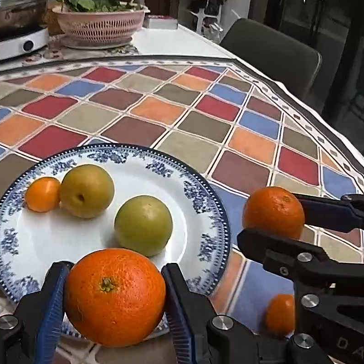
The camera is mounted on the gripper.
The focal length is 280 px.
What distance is the surface at (148, 227) from the camera at, in inches? Format: JSON
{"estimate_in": 8.4}
I'm wondering how far the plate at pixel (44, 240) is from the surface at (334, 83). [inches] Format: JSON
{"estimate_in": 62.3}
What distance is there between the surface at (285, 31) and the surface at (161, 156), in inches? Format: JSON
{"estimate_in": 70.9}
Estimate, in the real 3D scene, the distance from the surface at (47, 105) to the surface at (41, 258). [inches] Format: JSON
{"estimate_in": 11.2}
Let me know how far beyond the plate at pixel (44, 240) the surface at (47, 105) sits along the viewing direction. [inches] Format: JSON
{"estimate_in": 7.0}
At what distance from the camera does the surface at (283, 145) appear, in inches? Format: JSON
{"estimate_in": 16.5}
